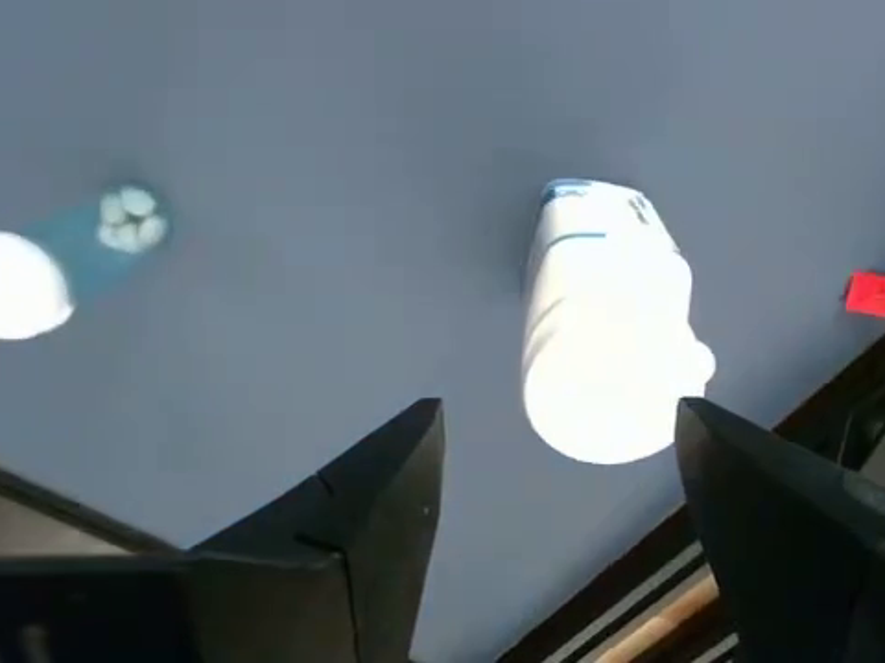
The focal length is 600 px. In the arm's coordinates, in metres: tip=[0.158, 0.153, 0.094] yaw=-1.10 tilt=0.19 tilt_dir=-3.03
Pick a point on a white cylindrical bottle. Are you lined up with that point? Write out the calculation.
White cylindrical bottle: pixel (605, 341)
Where the gripper would land: (576, 358)
Offset right in the image ~ 0.006 m
Offset up in the image ~ 0.004 m
Image right, in the arm's axes = (cos(yaw), sin(yaw)) = (cos(-1.10), sin(-1.10)) = (0.454, -0.891)
Image up, in the arm's axes = (-sin(yaw), cos(yaw)) = (0.891, 0.454)
Move = offset right * image right + offset up * image up = 0.006 * (0.454, -0.891) + 0.004 * (0.891, 0.454) = (0.006, -0.004) m
Goal = tip + move = (0.158, 0.153) + (0.006, -0.004) = (0.164, 0.149) m
Distance to move = sqrt(0.006**2 + (-0.004)**2) = 0.007 m
Lined up (within 0.02 m)? 0.007 < 0.02, so yes
